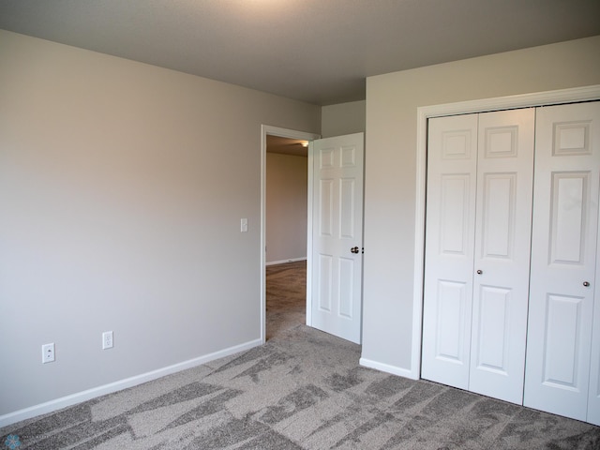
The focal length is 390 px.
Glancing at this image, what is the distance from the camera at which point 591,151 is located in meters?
2.46

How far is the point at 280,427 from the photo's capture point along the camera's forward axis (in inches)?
96.3

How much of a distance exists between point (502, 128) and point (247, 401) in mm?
2641

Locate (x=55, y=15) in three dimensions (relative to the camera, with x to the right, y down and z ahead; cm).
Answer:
(-136, -116, 216)

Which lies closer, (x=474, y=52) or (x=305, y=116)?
(x=474, y=52)

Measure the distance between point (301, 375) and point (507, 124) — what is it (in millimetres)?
2454

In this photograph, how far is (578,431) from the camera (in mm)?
2414

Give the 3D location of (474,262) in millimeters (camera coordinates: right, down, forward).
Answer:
(1300, 275, 2896)

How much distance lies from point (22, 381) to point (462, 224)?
319 centimetres

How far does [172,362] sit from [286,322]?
1.61 meters

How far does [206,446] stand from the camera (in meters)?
2.24

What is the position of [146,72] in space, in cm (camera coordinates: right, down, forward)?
(-118, -117, 300)

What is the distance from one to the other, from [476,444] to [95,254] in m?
2.76

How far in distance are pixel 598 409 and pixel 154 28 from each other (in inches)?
144

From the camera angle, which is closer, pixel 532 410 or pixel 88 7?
pixel 88 7

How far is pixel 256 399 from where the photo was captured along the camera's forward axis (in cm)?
278

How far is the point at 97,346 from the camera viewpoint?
2814 millimetres

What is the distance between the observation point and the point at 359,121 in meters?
4.12

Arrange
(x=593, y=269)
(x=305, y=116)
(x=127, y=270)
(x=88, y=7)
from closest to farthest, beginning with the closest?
(x=88, y=7), (x=593, y=269), (x=127, y=270), (x=305, y=116)

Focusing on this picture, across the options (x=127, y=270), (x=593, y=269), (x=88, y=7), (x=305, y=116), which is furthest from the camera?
(x=305, y=116)

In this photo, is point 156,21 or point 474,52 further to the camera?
point 474,52

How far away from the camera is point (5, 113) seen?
2.38 m

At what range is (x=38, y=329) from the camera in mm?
2551
